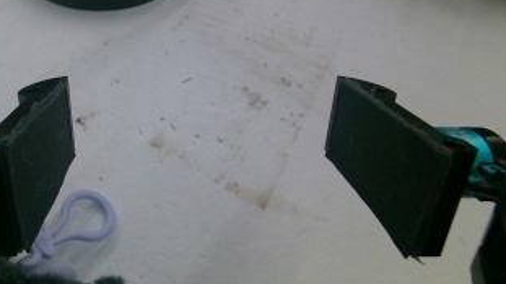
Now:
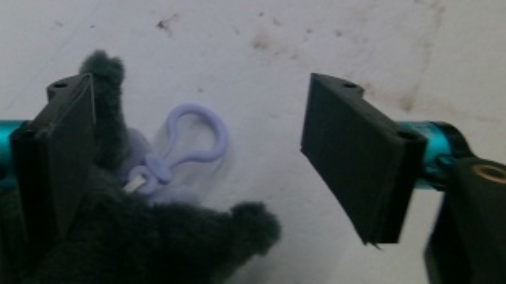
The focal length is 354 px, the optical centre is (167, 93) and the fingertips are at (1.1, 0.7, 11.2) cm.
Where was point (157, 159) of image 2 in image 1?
[45, 236]
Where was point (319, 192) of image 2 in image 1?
[184, 273]
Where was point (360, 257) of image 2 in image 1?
out of view
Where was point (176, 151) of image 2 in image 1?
[68, 230]
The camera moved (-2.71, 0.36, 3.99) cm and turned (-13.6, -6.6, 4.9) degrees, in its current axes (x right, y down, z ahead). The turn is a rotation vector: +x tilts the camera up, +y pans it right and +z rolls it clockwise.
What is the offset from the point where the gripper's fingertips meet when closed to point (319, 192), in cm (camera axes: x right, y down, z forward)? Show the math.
In image 1: (184, 273)
Lens distortion: small
Corrected for the turn = (184, 273) rotated by (13.6, 6.6, -4.9) degrees = (233, 175)
Shift in x = 233 - 319 = -86 px
Pixels from centre = 233 - 167 = 66 px
Depth = (focal length * move right - pixels from centre * move ahead) / shift = (354 * (-2.71) - 66 * 3.99) / (-86) = (-959.34 - 263.34) / (-86) = -1222.68 / (-86) = 14.2 cm
Right of the camera = (x - centre x) * depth / focal length = (319 - 167) * 14.2 / 354 = 6.1 cm
Down from the camera = (y - centre y) * depth / focal length = (192 - 93) * 14.2 / 354 = 4.0 cm
Offset = (right, down, depth) - fingertips = (6.1, 4.0, 14.2) - (1.1, 0.7, 11.2) = (5.0, 3.3, 3.0) cm
Is that point where the fingertips would close? no
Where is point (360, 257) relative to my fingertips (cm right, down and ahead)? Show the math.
In image 1: out of view, so can't triangulate
Estimated depth ~ 12.6 cm
Right of the camera = (x - centre x) * depth / focal length = (360 - 167) * 12.6 / 354 = 6.9 cm
Down from the camera = (y - centre y) * depth / focal length = (257 - 93) * 12.6 / 354 = 5.8 cm
Offset = (right, down, depth) - fingertips = (6.9, 5.8, 12.6) - (1.1, 0.7, 11.2) = (5.8, 5.1, 1.4) cm
Is that point where the fingertips would close? no
